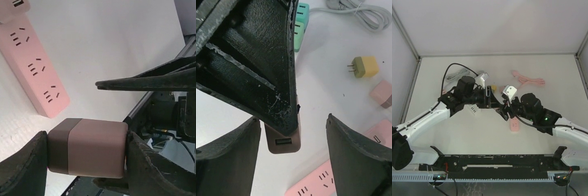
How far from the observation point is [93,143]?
0.129 meters

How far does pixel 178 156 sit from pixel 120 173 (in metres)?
0.563

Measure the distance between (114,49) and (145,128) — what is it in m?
0.189

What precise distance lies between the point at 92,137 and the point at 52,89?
0.209 metres

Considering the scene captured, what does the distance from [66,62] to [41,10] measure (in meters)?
0.084

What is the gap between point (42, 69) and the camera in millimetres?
317

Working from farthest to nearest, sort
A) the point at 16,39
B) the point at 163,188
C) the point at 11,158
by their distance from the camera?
1. the point at 16,39
2. the point at 11,158
3. the point at 163,188

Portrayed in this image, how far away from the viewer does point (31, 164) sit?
0.092 metres

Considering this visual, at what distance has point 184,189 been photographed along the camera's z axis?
6.4 centimetres

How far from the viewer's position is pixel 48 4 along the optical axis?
355mm

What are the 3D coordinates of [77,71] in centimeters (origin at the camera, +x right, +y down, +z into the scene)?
(-3.5, -4.3, 39.6)

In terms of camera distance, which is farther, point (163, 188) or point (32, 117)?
point (32, 117)

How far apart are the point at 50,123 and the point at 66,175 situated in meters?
0.092

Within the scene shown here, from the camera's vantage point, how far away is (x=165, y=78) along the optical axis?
5.28 inches

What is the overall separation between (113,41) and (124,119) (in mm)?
155

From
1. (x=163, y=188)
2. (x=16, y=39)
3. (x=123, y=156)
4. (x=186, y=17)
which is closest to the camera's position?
(x=163, y=188)

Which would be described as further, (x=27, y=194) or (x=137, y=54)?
(x=137, y=54)

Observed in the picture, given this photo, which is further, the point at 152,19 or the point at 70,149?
the point at 152,19

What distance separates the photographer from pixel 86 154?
131 mm

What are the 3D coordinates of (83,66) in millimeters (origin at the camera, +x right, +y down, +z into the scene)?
(-25, -53, 405)

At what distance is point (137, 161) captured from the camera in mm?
101

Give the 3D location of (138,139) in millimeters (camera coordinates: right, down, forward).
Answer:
(21, 21, 125)

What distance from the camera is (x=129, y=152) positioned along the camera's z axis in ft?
0.396
